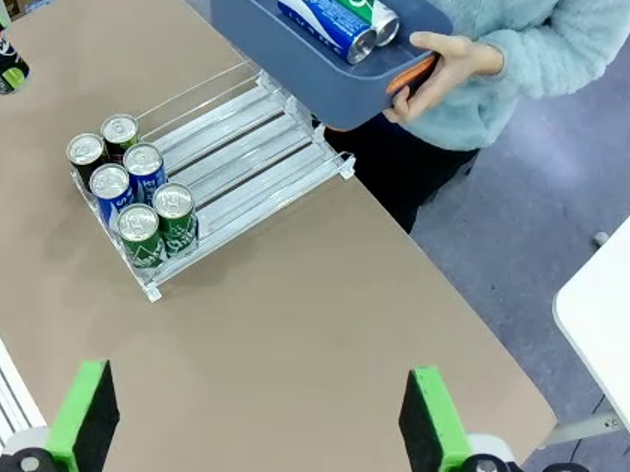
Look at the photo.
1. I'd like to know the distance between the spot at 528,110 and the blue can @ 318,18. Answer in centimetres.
Taking depth into account, the spot at 528,110 and the blue can @ 318,18 are 185.8 centimetres apart.
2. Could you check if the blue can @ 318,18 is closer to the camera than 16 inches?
no
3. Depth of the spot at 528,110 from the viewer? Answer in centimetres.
Seen from the camera, the spot at 528,110 lies at a depth of 223.3 centimetres.
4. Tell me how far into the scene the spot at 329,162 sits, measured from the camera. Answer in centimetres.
The depth of the spot at 329,162 is 86.4 centimetres.
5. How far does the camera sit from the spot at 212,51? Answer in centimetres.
The distance from the camera to the spot at 212,51 is 94.0 centimetres.
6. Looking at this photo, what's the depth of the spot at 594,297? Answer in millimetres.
The range from the camera to the spot at 594,297 is 856 millimetres.
